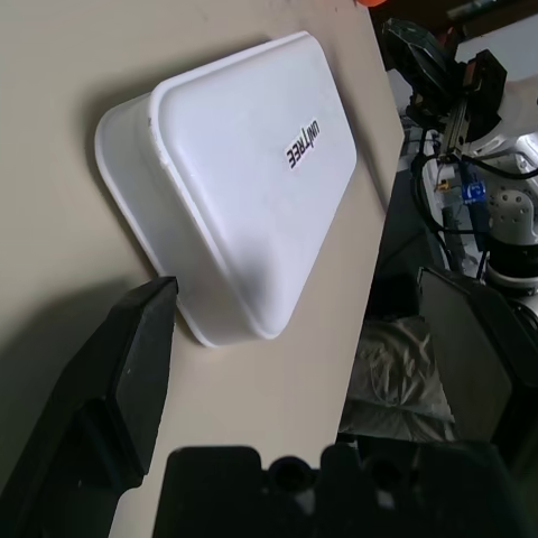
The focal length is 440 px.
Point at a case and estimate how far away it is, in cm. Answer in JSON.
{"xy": [233, 191], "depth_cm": 15.1}
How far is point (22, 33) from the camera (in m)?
0.126
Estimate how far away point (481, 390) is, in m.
0.090
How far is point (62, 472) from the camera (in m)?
0.068
